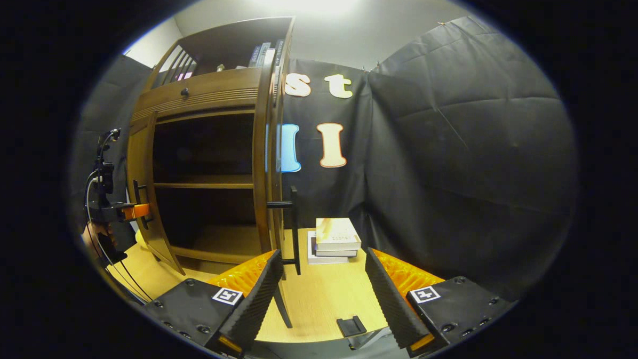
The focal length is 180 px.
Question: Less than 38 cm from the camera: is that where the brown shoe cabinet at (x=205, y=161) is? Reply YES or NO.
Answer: NO

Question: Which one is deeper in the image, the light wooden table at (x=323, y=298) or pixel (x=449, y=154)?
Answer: pixel (x=449, y=154)

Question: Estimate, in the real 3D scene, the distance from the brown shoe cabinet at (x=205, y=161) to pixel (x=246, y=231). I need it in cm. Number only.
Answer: 40.6

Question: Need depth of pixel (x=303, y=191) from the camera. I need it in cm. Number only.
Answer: 115.7

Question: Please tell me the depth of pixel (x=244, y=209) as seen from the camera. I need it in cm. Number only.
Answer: 75.1

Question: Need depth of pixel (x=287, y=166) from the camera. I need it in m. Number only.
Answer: 1.098

